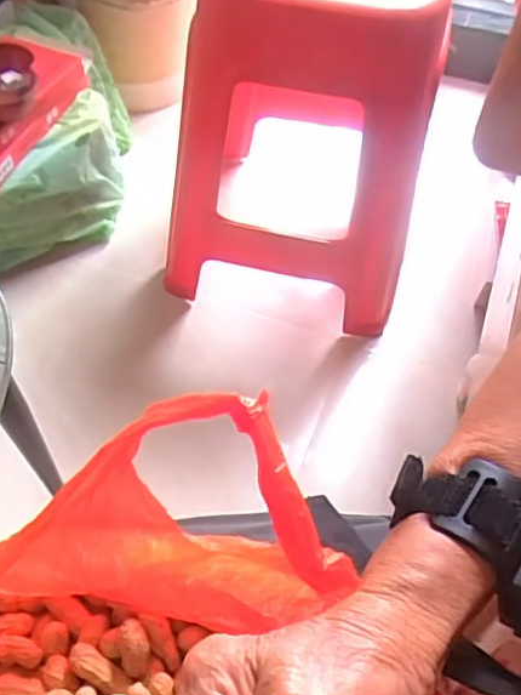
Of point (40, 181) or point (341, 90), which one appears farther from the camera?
point (40, 181)

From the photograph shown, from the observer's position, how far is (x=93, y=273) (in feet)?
3.743

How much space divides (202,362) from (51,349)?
0.227m

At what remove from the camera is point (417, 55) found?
0.767 m

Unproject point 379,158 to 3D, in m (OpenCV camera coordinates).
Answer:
(0.147, -0.235, 0.863)

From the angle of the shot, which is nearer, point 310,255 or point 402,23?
point 402,23

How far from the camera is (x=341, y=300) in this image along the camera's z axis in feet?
3.321

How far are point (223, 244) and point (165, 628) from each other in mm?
717

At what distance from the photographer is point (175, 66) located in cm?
130.1

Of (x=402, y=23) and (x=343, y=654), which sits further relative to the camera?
(x=402, y=23)

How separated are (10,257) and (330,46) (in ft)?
1.979

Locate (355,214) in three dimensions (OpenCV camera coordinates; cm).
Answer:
(12.5, -17.6, 91.4)

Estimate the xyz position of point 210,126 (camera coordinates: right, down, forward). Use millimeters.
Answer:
(-68, -290, 900)

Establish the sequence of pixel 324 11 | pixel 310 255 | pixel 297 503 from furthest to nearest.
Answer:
pixel 310 255
pixel 324 11
pixel 297 503

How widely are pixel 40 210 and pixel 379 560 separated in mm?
928

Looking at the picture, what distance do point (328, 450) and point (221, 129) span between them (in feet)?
1.535

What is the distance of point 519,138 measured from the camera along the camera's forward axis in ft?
2.843

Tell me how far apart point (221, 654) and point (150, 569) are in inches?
4.19

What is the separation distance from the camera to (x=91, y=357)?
99.4 cm

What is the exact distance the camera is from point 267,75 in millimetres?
791

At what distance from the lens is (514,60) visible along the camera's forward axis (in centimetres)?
76.2

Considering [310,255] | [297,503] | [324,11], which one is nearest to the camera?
[297,503]

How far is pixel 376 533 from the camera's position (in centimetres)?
39.6
